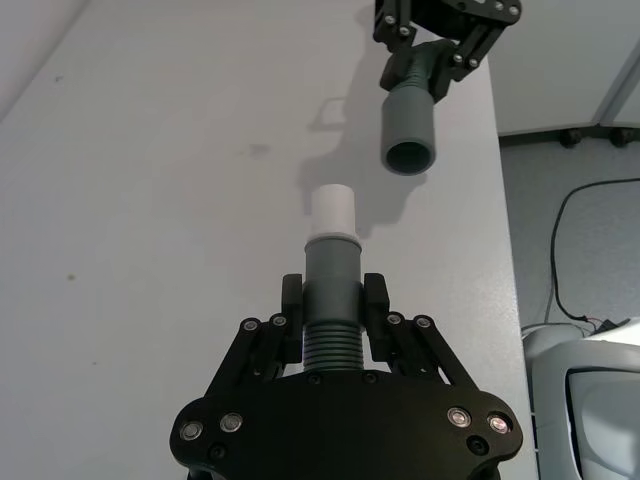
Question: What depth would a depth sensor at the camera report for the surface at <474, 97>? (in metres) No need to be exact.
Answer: Roughly 0.34 m from the viewpoint.

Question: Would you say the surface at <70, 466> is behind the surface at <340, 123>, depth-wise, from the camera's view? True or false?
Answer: false

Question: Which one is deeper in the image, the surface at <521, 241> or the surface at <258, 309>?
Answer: My answer is the surface at <521, 241>.

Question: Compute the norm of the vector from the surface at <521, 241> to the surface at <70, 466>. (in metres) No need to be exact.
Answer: About 1.02 m, straight-line.

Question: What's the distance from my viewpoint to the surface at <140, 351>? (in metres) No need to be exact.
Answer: Approximately 0.26 m.

